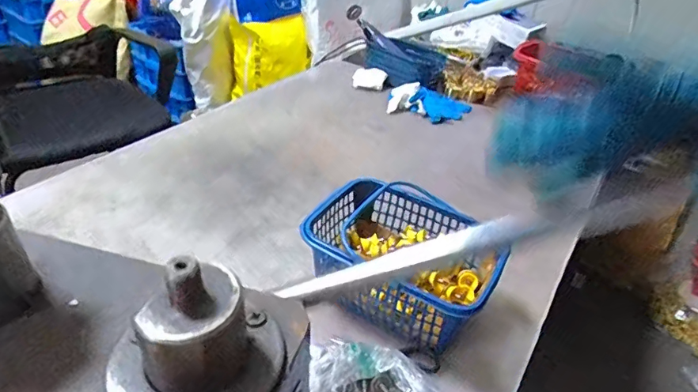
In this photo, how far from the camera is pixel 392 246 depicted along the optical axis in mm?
640

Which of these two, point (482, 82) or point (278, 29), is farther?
point (278, 29)

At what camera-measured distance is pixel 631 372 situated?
4.326ft

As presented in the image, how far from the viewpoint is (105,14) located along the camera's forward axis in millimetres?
1898

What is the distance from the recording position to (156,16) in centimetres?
193.3

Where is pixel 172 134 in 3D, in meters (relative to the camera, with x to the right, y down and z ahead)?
(-0.351, -0.122, 0.947)

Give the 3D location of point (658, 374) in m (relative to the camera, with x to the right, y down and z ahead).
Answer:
(0.851, 0.490, 1.306)

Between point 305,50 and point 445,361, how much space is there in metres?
1.34

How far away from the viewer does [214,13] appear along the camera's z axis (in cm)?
164.0

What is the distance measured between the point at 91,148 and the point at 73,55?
411 millimetres

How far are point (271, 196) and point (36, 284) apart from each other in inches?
25.48

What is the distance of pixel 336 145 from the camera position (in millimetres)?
1024

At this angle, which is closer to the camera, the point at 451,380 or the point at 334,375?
the point at 334,375

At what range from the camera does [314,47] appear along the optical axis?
158.3 cm

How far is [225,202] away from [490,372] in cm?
47.7

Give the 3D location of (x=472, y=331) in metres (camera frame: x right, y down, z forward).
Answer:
(0.158, 0.174, 0.607)

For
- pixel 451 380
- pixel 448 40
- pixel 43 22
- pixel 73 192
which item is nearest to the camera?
pixel 451 380

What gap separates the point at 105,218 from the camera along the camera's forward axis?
72.9 centimetres

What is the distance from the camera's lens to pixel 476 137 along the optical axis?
3.814 ft

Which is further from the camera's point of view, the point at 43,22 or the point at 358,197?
the point at 43,22

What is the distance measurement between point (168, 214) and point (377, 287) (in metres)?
0.38

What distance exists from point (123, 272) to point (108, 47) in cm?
160.6

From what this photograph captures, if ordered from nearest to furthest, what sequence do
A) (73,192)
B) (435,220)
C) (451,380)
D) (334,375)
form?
1. (334,375)
2. (451,380)
3. (435,220)
4. (73,192)
